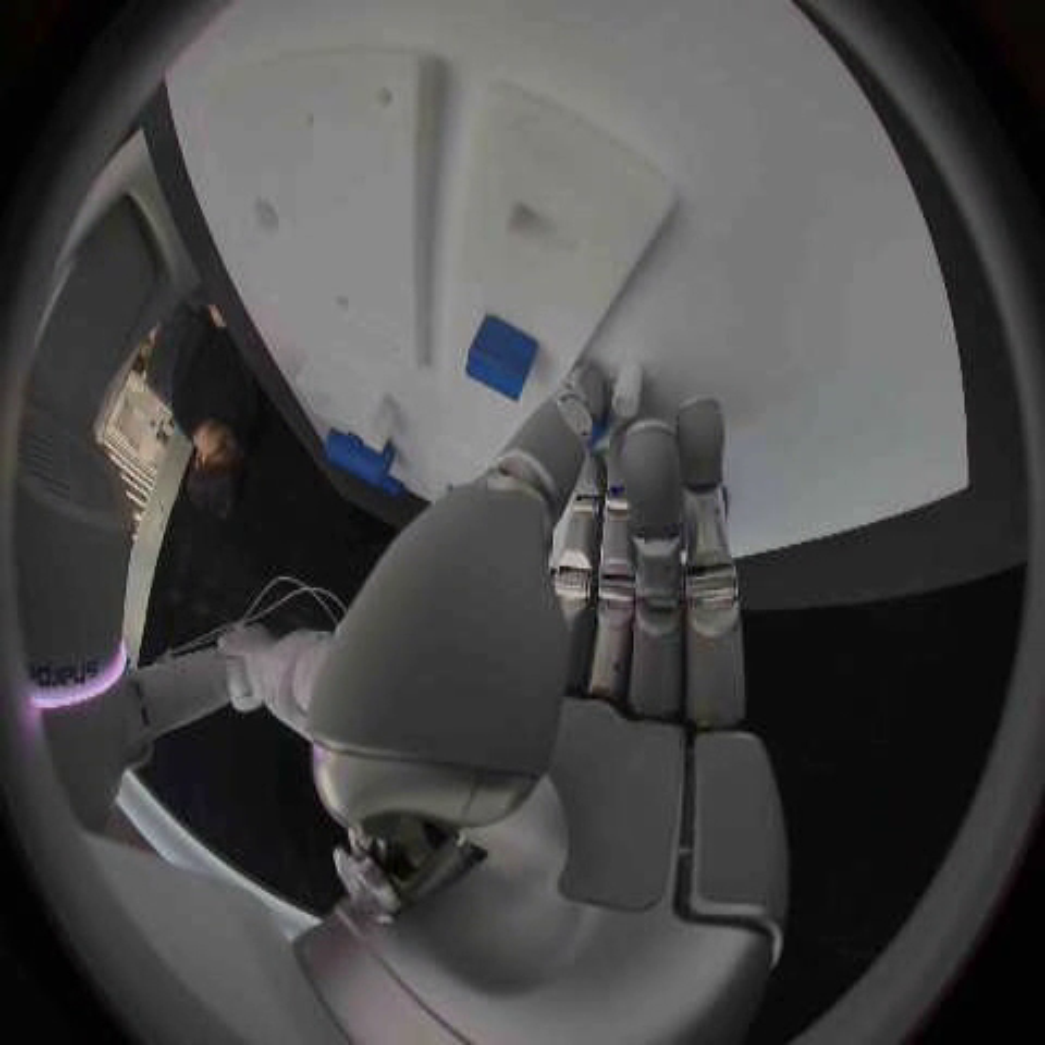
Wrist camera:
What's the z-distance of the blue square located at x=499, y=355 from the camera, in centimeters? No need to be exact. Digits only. 9
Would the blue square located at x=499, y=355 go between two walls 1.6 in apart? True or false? true
